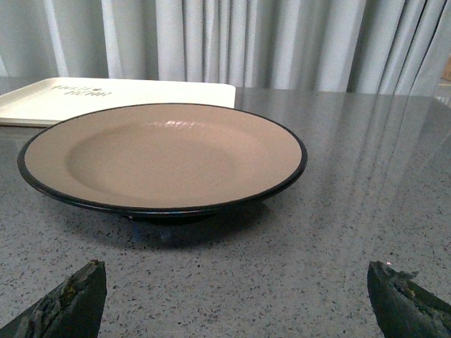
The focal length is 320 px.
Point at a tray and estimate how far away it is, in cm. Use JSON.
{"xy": [49, 101], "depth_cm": 56.5}
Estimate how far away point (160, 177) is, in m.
0.28
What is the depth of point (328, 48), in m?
0.65
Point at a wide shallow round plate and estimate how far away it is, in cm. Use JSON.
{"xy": [155, 159], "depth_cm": 30.7}
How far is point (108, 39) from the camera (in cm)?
65.6
